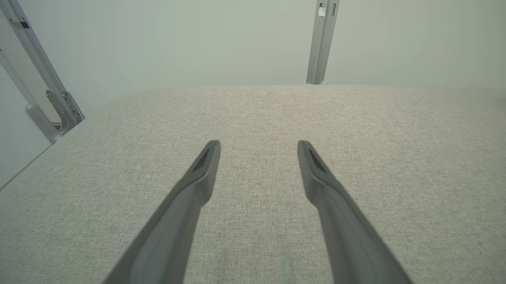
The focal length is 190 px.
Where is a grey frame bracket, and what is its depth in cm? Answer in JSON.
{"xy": [318, 68], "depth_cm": 71.2}
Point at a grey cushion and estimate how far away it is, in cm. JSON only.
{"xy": [408, 142], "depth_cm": 24.4}
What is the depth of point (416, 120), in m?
0.285
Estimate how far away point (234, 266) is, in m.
0.148
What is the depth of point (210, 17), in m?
0.606
